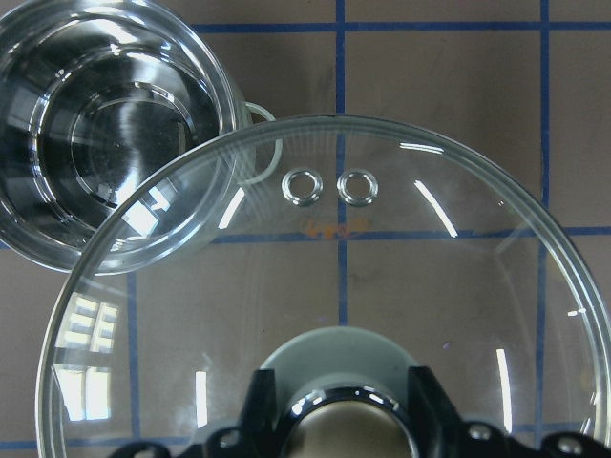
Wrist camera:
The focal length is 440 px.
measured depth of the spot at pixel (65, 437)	189 millimetres
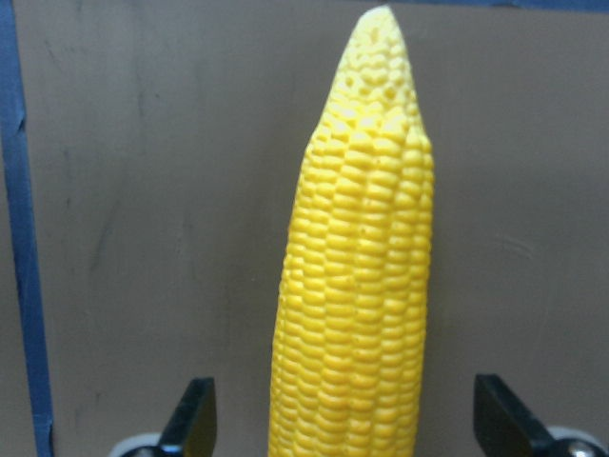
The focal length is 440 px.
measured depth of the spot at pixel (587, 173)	146 millimetres
